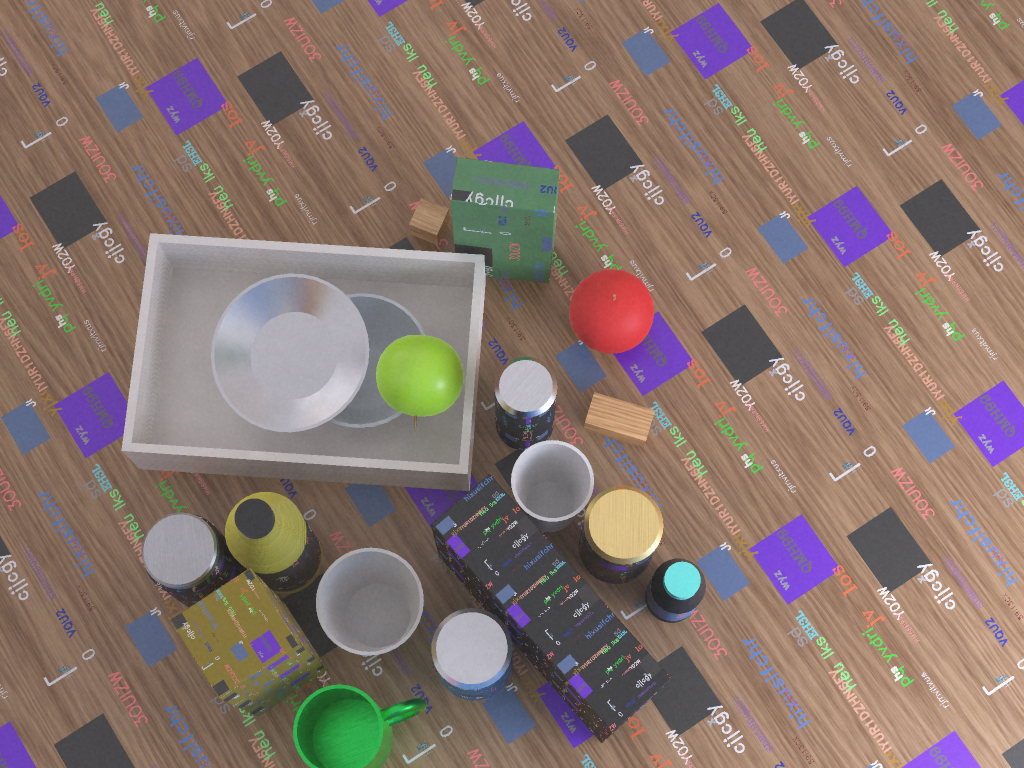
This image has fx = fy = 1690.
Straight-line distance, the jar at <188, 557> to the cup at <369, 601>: 0.19 metres.
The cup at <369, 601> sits 1.50 metres from the camera.
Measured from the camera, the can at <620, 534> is 1.39 metres away.
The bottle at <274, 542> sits 1.35 metres from the camera.
